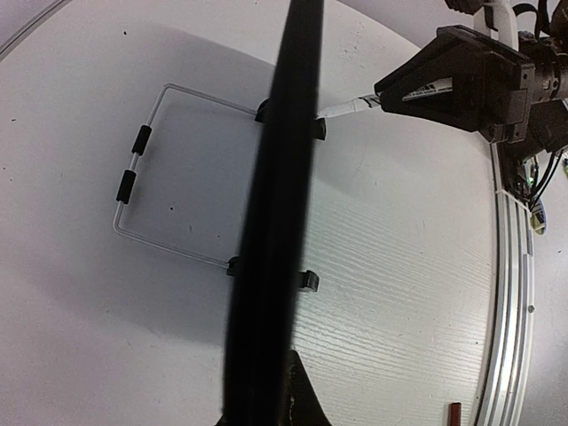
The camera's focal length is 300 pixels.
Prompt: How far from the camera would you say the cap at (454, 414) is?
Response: 23.6 cm, roughly.

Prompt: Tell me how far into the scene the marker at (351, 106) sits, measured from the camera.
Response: 20.6 cm.

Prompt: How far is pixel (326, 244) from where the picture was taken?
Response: Its depth is about 27.1 cm.

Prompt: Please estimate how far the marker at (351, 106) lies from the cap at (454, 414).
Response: About 33.0 cm.

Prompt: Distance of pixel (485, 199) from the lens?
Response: 37.0 cm, roughly.

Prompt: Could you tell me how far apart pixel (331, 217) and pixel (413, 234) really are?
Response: Around 10.1 cm.

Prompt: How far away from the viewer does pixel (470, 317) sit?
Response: The depth is 29.0 cm.

